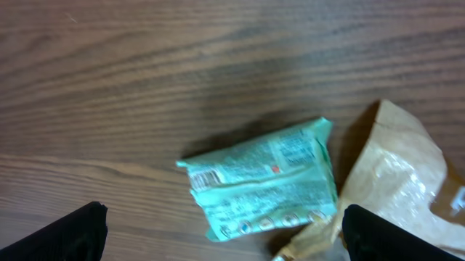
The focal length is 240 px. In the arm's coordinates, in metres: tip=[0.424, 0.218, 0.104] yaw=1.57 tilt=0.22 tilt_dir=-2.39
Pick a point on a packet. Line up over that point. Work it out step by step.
Packet: at (261, 177)
Where the gripper would land: (248, 145)
Gap right in the image: about 0.011 m
Gap up in the image: about -0.024 m
Image right, in the arm's axes = (cos(yaw), sin(yaw)) = (cos(1.57), sin(1.57)) = (0.001, 1.000)
Image up, in the arm's axes = (-sin(yaw), cos(yaw)) = (-1.000, 0.001)
Move = gap right * image right + gap up * image up = 0.011 * (0.001, 1.000) + (-0.024) * (-1.000, 0.001) = (0.024, 0.011) m
Target = tip + move = (0.424, 0.218) + (0.024, 0.011) = (0.448, 0.229) m
Distance to move = sqrt(0.024^2 + 0.011^2) = 0.026 m
Lined up before the move (within 0.02 m)? 0.026 >= 0.02, so no
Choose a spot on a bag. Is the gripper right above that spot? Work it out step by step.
Bag: at (392, 180)
Where the gripper would land: (248, 145)
Gap right in the image: about 0.090 m
Gap up in the image: about -0.007 m
Image right, in the arm's axes = (cos(yaw), sin(yaw)) = (cos(1.57), sin(1.57)) = (0.001, 1.000)
Image up, in the arm's axes = (-sin(yaw), cos(yaw)) = (-1.000, 0.001)
Move = gap right * image right + gap up * image up = 0.090 * (0.001, 1.000) + (-0.007) * (-1.000, 0.001) = (0.007, 0.090) m
Target = tip + move = (0.424, 0.218) + (0.007, 0.090) = (0.431, 0.308) m
Distance to move = sqrt(0.007^2 + 0.090^2) = 0.090 m
Lined up (within 0.02 m)? 0.090 >= 0.02, so no
